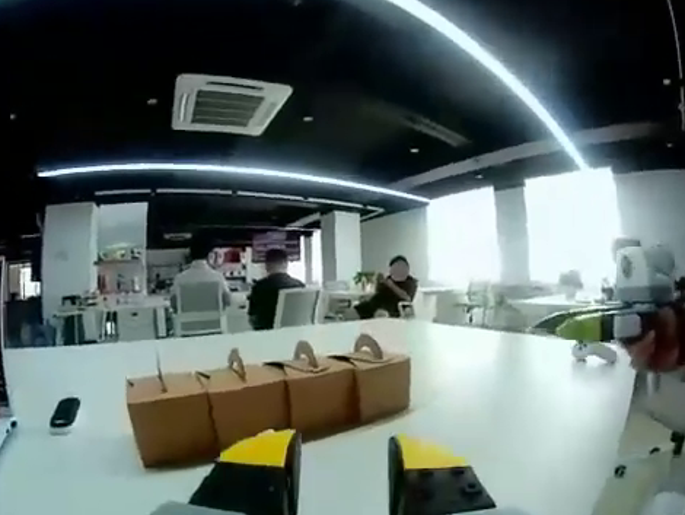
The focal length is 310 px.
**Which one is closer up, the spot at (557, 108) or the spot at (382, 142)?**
spot at (557, 108)

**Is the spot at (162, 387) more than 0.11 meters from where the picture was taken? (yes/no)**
Yes.

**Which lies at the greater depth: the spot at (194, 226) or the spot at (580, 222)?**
spot at (194, 226)

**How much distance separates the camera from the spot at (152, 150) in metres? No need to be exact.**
3.0

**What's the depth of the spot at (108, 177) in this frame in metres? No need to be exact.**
3.5

